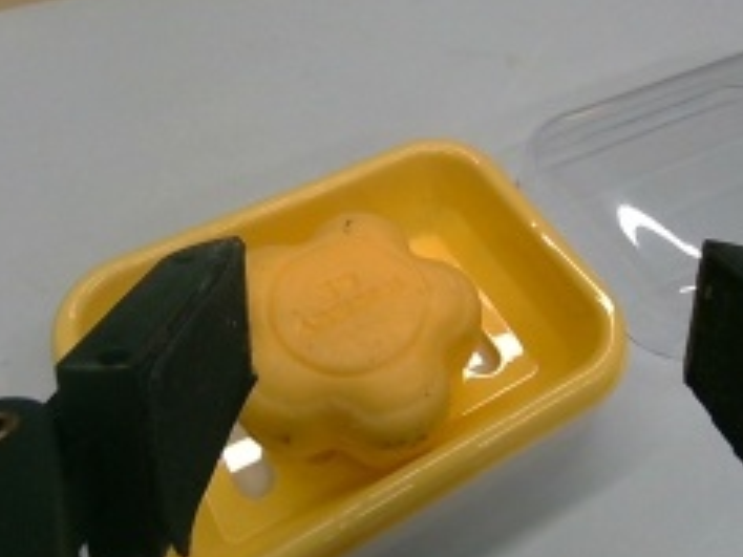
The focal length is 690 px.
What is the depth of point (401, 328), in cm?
15.7
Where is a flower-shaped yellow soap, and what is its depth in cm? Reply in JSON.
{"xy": [363, 309], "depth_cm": 16.0}
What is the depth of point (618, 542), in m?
0.175
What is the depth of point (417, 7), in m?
0.308
